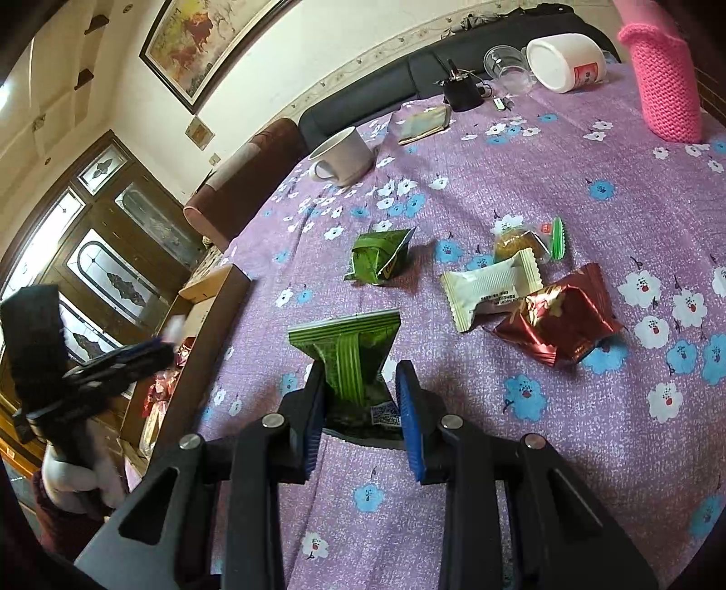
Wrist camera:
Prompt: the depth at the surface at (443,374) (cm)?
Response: 13.8

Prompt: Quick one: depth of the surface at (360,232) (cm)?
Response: 26.3

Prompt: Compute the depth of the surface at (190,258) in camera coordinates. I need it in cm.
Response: 289.2

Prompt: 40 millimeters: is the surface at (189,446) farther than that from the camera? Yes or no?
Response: Yes

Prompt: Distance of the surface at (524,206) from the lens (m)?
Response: 0.167

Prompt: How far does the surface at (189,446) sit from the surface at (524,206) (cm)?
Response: 22.5

